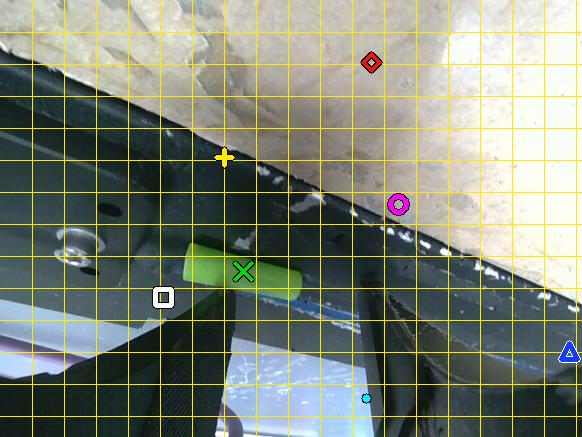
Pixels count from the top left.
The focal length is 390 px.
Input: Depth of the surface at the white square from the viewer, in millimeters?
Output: 166mm
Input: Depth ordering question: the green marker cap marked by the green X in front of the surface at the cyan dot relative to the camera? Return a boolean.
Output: true
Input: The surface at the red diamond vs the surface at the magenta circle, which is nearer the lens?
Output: the surface at the red diamond
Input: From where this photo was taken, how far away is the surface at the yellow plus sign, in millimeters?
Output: 102mm
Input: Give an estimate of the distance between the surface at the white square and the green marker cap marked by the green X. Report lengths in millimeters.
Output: 49mm
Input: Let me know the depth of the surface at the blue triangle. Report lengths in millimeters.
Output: 195mm
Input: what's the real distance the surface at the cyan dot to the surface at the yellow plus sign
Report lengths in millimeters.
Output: 243mm
